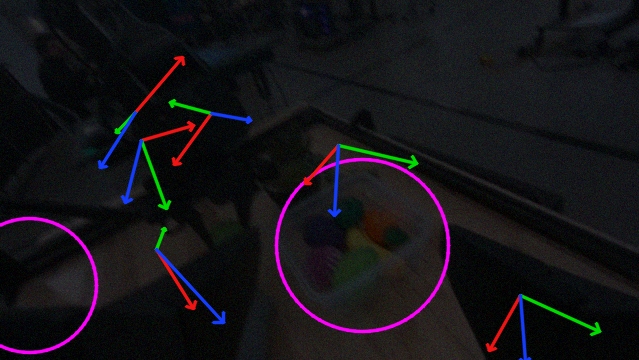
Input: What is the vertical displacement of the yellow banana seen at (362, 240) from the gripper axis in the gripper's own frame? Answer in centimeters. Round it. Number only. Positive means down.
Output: 17
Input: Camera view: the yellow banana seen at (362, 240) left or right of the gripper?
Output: right
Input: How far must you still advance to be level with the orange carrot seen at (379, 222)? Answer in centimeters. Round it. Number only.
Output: 29
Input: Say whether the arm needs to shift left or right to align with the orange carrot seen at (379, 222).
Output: right
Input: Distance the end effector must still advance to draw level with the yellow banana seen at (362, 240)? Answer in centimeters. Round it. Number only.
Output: 28
